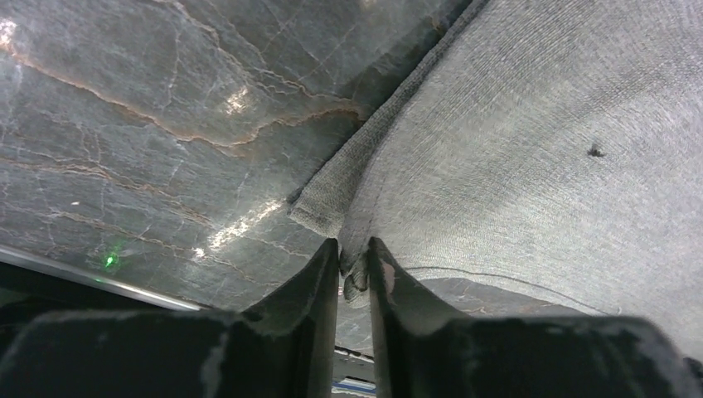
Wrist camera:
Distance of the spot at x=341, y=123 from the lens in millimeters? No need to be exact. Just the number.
123

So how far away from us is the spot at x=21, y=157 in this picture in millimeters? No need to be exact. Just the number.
114

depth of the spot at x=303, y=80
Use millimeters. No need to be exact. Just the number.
109

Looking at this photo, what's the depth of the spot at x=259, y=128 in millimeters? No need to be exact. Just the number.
120

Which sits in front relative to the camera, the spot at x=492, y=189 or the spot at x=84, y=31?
spot at x=84, y=31

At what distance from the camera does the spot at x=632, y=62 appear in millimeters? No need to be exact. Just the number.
119

